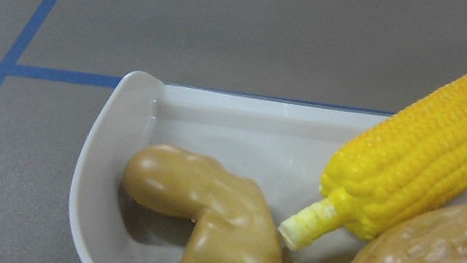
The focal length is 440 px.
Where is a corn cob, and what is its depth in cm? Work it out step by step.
Location: (400, 170)
Endpoints: (407, 107), (458, 194)
Size in pixels = sqrt((458 - 407)^2 + (194 - 107)^2) = 101 px
Real size ≈ 4.6 cm
Distance from the camera = focal length * real size / size in pixels = 440 * 4.6 / 101 = 20.0 cm
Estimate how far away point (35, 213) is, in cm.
23.2
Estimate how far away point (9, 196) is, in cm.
23.7
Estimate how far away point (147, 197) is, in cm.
20.6
